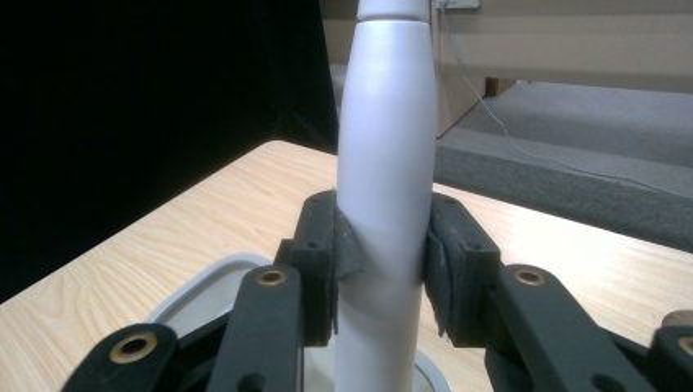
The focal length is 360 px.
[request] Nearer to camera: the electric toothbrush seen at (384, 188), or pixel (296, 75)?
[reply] The electric toothbrush seen at (384, 188)
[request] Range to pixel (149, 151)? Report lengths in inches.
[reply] 36.3 inches
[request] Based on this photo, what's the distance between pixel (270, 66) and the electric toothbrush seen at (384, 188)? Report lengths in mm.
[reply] 1265 millimetres
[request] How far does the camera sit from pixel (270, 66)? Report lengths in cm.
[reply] 123.5 centimetres
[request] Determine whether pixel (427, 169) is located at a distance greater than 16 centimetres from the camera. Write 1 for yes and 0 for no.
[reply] 0
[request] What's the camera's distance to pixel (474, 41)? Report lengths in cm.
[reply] 146.9 centimetres
